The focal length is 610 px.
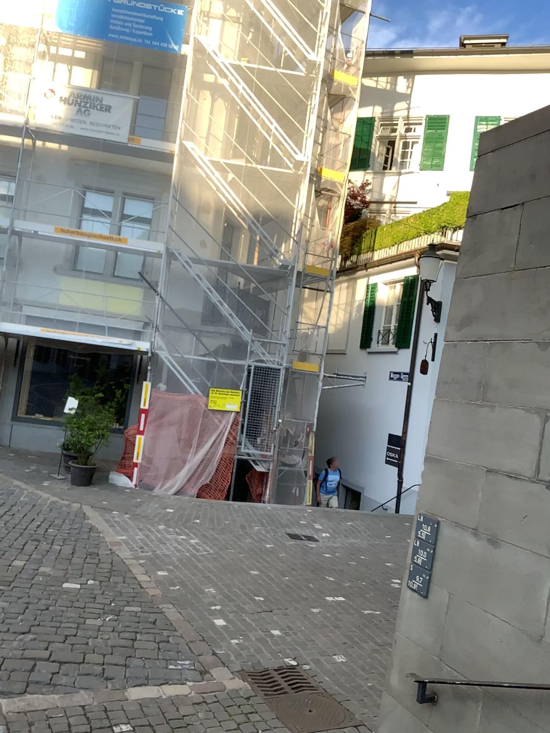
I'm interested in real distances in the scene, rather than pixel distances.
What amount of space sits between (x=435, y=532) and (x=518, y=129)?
1879 millimetres

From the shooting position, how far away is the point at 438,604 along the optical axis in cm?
271

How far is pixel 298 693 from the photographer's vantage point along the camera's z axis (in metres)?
4.45

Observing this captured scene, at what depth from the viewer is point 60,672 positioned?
423 centimetres

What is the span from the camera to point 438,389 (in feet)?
9.67

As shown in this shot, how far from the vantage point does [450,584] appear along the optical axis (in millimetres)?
2662

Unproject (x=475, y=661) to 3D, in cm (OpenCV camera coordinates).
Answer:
(81, 122, 246)

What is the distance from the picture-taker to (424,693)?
8.91ft

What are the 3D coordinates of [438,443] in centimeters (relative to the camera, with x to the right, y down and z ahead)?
(78, 40, 289)

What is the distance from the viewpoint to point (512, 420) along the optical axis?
252 cm

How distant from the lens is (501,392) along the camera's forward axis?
260 cm

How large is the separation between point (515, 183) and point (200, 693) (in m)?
3.80

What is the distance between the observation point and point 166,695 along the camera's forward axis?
4.14 metres

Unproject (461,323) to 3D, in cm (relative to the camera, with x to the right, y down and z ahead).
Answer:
(89, -17, 290)
